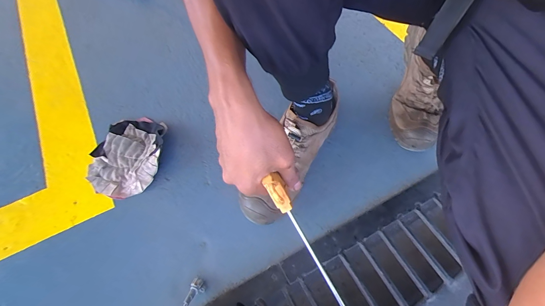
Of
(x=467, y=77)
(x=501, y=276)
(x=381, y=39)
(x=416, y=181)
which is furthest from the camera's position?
(x=381, y=39)

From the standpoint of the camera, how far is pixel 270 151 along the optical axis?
11.89 inches

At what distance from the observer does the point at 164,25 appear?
0.797 m

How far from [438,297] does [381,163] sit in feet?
0.800

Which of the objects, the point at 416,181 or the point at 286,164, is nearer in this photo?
the point at 286,164

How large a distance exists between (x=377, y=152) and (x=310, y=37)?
1.147ft

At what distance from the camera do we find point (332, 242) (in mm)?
471

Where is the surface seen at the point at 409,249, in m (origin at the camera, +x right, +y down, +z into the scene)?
(0.280, 0.197, 0.555)

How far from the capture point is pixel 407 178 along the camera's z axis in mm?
531

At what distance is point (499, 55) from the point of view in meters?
0.283

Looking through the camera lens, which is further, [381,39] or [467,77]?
[381,39]

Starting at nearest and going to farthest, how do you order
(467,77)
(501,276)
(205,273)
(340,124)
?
1. (501,276)
2. (467,77)
3. (205,273)
4. (340,124)

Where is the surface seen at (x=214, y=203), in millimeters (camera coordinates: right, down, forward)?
(-107, 95, 508)

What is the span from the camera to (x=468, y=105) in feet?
0.982

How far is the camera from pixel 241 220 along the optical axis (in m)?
0.504

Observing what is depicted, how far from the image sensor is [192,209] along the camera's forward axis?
50.1 centimetres

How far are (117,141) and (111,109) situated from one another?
0.100m

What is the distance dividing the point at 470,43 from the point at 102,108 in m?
0.673

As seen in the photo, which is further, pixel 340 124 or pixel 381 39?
pixel 381 39

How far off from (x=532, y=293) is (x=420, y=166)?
35.0 centimetres

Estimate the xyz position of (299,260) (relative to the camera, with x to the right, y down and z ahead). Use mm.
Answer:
(45, 181, 457)

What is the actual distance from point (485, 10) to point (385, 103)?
1.097 ft

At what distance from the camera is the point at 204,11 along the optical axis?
29.3 cm
